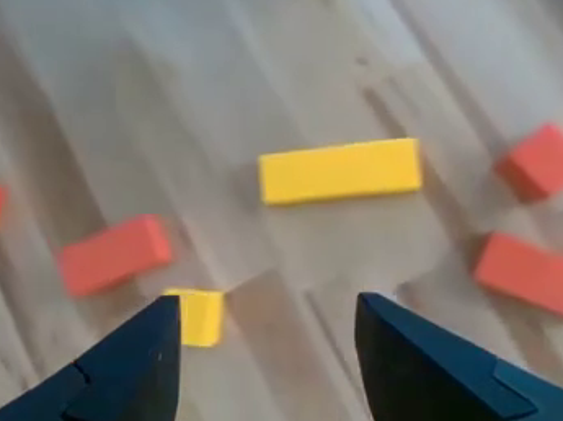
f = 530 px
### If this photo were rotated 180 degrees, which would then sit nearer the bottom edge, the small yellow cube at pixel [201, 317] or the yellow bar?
the yellow bar

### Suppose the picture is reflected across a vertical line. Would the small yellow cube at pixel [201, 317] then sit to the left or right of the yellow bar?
right

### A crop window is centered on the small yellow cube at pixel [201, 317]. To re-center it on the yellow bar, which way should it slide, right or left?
right

